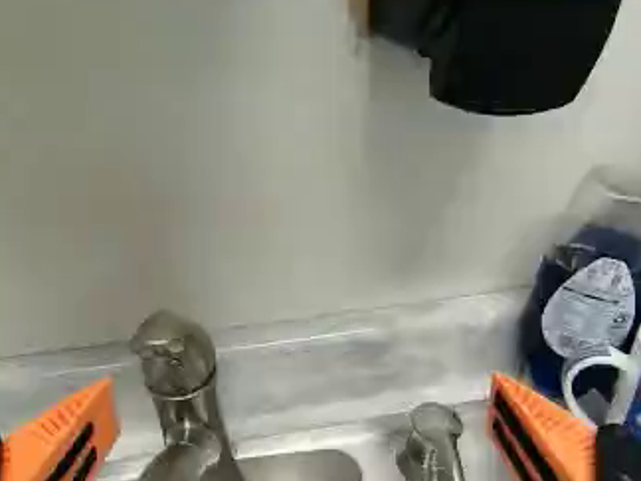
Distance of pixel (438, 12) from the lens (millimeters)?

246mm

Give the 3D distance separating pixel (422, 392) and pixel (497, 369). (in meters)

0.083m

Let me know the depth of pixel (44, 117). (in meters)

0.295m

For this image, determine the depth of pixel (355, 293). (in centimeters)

43.4cm

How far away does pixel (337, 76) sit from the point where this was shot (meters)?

0.326m

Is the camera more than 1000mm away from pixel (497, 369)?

no

